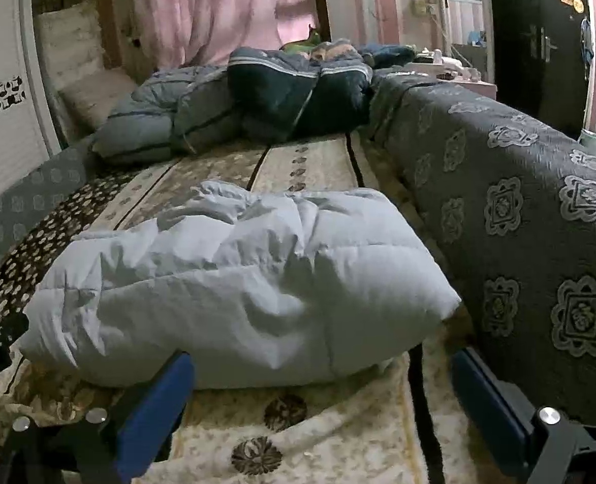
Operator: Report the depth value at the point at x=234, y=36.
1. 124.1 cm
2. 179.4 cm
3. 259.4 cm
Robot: 2
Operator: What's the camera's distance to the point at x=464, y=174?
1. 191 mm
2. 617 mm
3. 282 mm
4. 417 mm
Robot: 4
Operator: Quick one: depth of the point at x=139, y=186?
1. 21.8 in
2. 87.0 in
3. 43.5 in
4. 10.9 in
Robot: 3
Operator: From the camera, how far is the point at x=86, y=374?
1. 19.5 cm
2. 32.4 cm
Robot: 2
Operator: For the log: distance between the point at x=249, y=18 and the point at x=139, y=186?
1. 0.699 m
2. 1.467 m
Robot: 2
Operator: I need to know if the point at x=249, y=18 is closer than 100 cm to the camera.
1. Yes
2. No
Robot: 2
